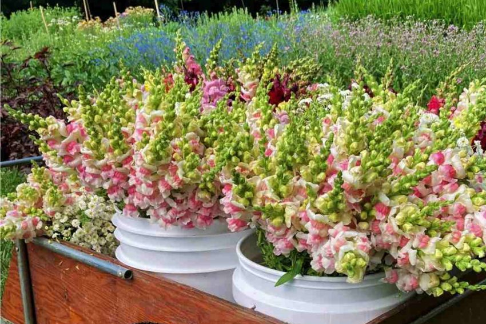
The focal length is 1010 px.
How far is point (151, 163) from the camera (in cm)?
169.1
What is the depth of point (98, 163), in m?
1.756
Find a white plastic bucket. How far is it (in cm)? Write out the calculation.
Pixel: (310, 296)
Edge pixels: (232, 278), (406, 299)
Size in the image = √((406 − 232)² + (299 − 278)²) = 175 px
Physical size ≈ 28.6 cm
Distance = focal length × physical size / size in the image = 1010 × 28.6 / 175 = 165.1 cm
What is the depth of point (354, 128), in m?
1.546
